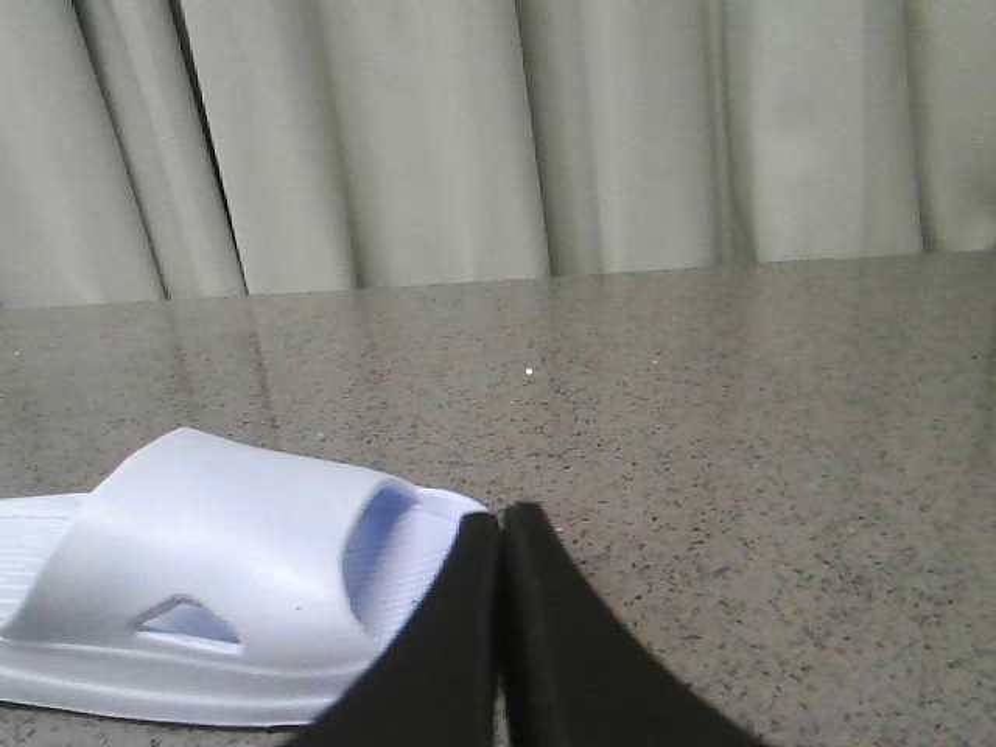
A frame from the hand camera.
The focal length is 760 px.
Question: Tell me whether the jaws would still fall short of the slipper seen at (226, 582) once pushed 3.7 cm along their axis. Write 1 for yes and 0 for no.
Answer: 1

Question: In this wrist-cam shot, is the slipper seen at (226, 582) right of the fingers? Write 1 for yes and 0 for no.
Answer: 0

